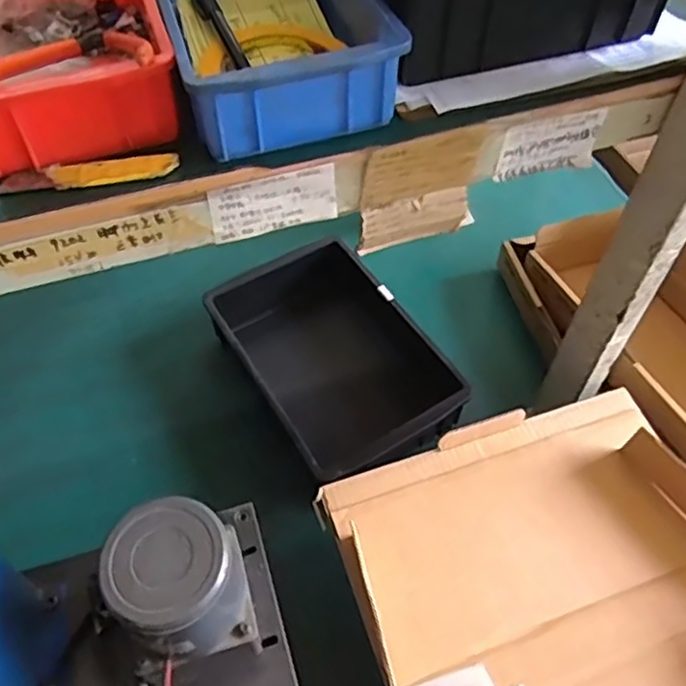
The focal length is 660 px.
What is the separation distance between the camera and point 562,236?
0.834 m

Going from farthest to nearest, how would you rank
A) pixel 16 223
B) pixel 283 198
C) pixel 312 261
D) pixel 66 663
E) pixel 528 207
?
pixel 528 207, pixel 312 261, pixel 66 663, pixel 283 198, pixel 16 223

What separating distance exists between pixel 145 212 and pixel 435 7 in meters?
0.215

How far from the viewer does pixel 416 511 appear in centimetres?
61.8

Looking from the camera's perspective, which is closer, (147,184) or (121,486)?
(147,184)

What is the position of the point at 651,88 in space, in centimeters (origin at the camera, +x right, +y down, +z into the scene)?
(21.3, -17.6, 45.3)

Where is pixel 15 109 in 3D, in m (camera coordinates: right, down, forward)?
(-0.184, -0.132, 0.360)

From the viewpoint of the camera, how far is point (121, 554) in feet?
1.289

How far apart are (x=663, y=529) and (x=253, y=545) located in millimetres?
367

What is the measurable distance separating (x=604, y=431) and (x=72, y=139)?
533mm

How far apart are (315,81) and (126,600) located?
1.031 feet

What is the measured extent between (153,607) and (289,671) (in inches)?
5.76

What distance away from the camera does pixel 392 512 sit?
2.019ft

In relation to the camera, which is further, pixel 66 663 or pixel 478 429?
pixel 478 429

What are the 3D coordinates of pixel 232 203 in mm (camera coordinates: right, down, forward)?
(-70, -89, 415)

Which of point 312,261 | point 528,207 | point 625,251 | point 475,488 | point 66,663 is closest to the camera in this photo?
point 66,663

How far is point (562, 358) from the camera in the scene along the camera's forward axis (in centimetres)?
71.9

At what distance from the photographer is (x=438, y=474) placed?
0.633 metres

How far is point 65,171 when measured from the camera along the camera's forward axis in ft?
1.270

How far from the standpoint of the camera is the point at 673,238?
1.708 feet

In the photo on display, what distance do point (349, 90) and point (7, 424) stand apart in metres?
0.655

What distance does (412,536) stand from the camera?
1.992 feet

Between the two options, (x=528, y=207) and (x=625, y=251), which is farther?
(x=528, y=207)
